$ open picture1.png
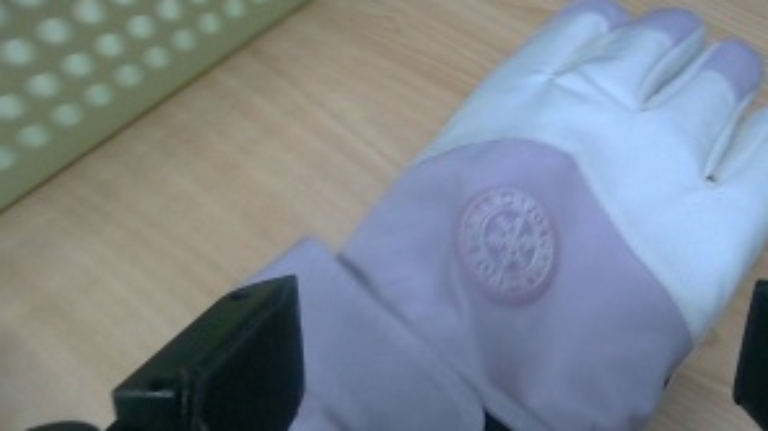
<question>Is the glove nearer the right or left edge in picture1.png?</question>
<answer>right</answer>
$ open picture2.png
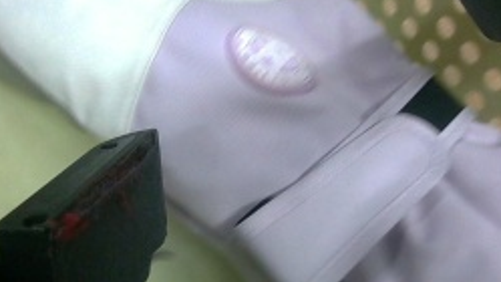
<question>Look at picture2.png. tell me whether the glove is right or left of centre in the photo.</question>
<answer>left</answer>
